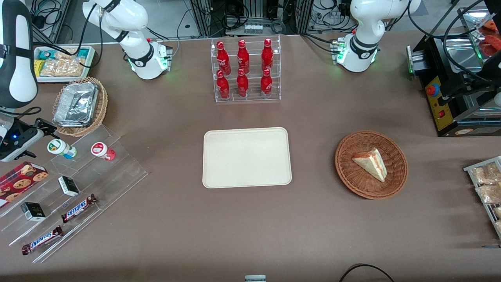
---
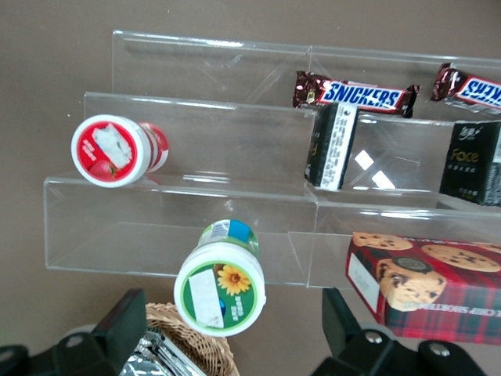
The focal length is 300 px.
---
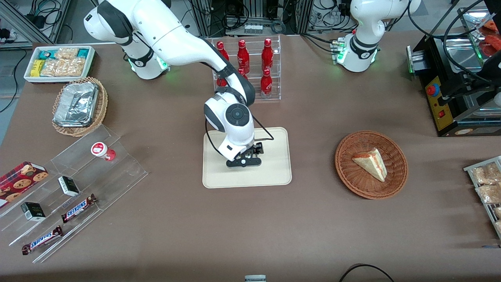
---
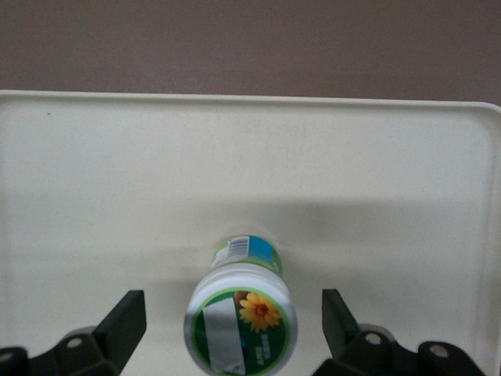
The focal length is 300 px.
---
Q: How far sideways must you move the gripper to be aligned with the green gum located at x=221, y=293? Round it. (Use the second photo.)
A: left: 0.01 m
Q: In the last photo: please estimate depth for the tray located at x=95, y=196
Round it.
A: 0.22 m
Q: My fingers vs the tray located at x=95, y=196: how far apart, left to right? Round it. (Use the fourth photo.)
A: left: 0.10 m
